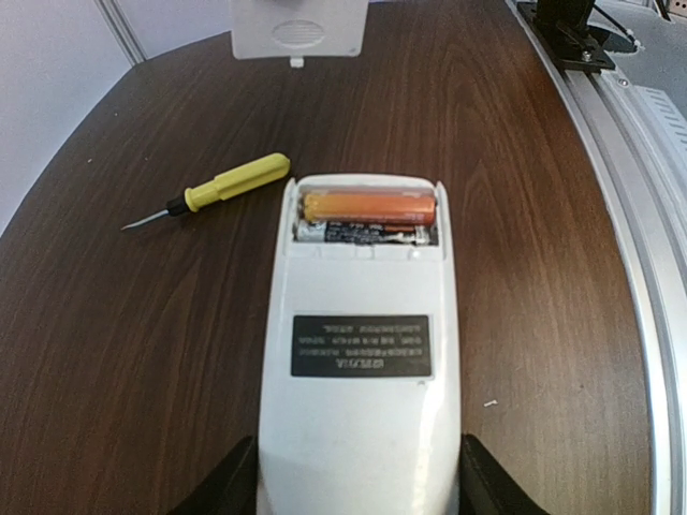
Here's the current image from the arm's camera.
**i need the depth for the spot at pixel [68, 453]
(Unit: millimetres) Number only.**
170

**Estimate the distance between the camera and the spot at pixel [525, 57]. (Unit: millimetres) Number only.**
300

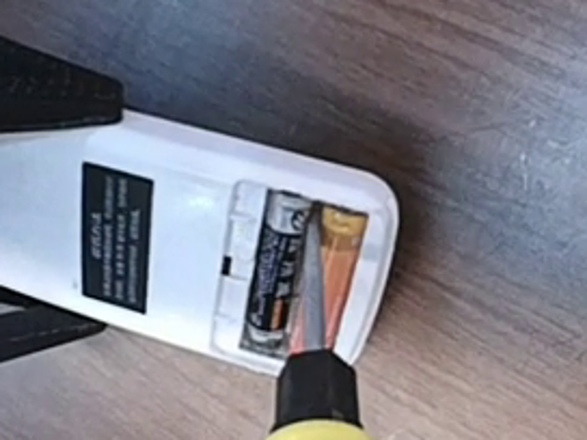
**i need the depth for the spot at pixel [50, 393]
(Unit: millimetres) Number only.**
215

**Estimate the distance between the camera and the spot at pixel [428, 231]. (Unit: millimetres) Number only.**
184

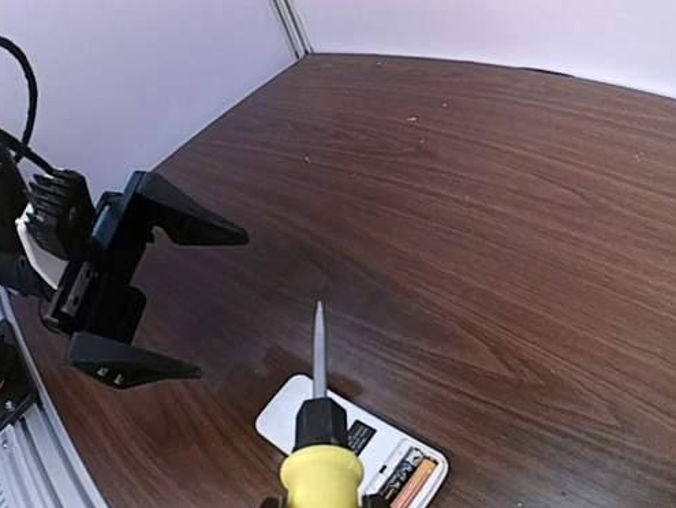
**i need the depth for the spot at pixel [301, 124]
(Unit: millimetres) Number only.**
644

**Estimate the distance between the camera and the spot at pixel [616, 333]. (Unit: millimetres) Number only.**
290

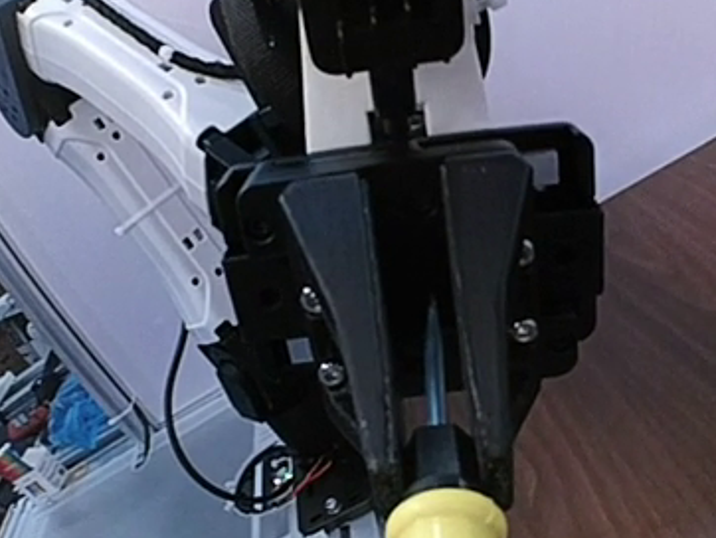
**i need the depth for the spot at pixel [256, 68]
(Unit: millimetres) Number only.**
237

**Estimate the distance between the camera and the spot at pixel [60, 246]. (Unit: millimetres) Number only.**
685

